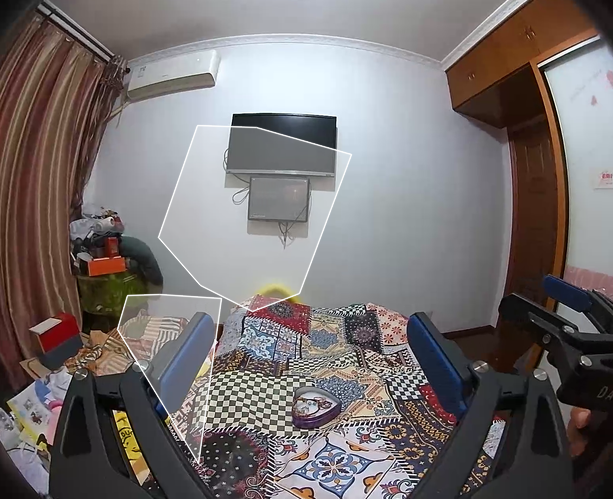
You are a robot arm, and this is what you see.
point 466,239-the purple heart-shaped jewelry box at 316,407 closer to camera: The purple heart-shaped jewelry box at 316,407.
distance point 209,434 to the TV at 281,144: 1.57 m.
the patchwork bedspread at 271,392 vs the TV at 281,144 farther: The TV.
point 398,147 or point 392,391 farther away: Point 398,147.
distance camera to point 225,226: 1.63 m.
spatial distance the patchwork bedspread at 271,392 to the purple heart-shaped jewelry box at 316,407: 0.11 m.
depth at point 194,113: 1.51 m.
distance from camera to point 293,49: 1.48 m.
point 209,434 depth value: 0.33 m.
